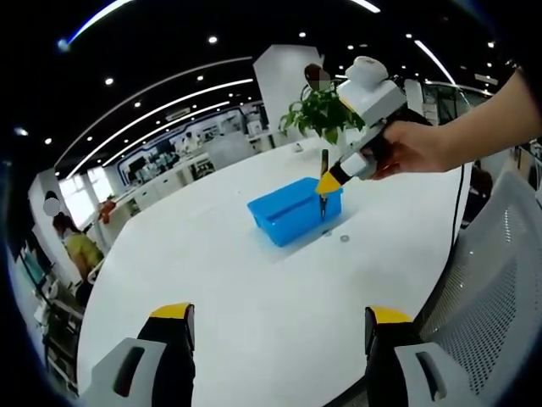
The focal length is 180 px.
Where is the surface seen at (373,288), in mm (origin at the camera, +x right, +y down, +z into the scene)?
(122, 91, 201)

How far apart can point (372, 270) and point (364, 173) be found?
135 millimetres

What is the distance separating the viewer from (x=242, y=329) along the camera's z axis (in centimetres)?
19.9

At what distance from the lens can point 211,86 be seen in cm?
328.6

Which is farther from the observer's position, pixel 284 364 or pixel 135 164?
pixel 135 164

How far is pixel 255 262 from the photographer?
0.303m

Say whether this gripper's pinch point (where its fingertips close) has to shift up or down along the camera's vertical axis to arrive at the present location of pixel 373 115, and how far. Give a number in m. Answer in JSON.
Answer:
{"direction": "up", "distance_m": 0.173}

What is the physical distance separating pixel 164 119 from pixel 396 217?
5.737m

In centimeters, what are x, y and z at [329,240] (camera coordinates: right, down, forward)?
(8.3, 3.7, 30.4)

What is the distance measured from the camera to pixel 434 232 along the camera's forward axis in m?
0.234

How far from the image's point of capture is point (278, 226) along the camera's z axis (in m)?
0.293

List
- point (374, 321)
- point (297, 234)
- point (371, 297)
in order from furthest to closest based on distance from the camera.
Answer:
point (297, 234) > point (371, 297) > point (374, 321)

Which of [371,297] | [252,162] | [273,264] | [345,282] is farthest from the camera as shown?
[252,162]

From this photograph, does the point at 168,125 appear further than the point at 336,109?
Yes

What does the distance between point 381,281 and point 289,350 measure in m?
0.148

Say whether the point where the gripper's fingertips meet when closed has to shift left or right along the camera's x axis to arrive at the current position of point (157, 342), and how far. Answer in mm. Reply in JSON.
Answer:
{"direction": "left", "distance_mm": 62}

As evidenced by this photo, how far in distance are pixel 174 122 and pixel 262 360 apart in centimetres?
567.3

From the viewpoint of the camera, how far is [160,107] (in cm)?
300.2

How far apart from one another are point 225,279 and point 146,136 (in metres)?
5.736

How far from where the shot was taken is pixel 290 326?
0.623 ft

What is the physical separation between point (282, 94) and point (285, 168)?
9.341 ft

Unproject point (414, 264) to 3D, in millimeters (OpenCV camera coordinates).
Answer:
(197, 66, 205)

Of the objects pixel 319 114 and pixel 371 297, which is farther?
pixel 319 114

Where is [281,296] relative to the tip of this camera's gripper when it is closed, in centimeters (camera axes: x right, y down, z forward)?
(-0.3, 4.8, 11.7)

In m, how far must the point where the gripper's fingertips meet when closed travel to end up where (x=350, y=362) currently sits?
0.116

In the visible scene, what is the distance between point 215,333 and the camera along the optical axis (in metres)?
0.197

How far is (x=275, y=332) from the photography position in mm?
187
